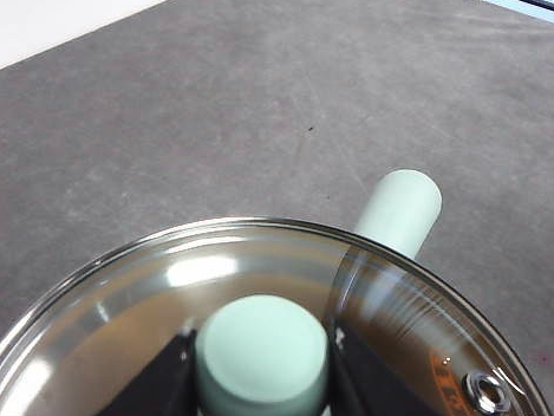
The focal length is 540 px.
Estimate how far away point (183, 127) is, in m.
0.478
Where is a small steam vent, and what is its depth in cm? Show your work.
Pixel: (488, 392)
Edges: (471, 403), (502, 385)
Size in the image = √((502 - 471)² + (403 - 385)²) = 36 px
Real size ≈ 1.0 cm
Depth = focal length · real size / size in the image = 540 · 1.0 / 36 = 15.0 cm
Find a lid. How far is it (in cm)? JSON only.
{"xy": [111, 343], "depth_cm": 16.8}
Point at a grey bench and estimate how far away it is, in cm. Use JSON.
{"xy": [229, 93], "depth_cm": 51.8}
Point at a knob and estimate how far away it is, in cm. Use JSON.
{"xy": [264, 357], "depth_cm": 11.0}
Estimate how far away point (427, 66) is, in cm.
56.9
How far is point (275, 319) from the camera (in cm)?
11.7
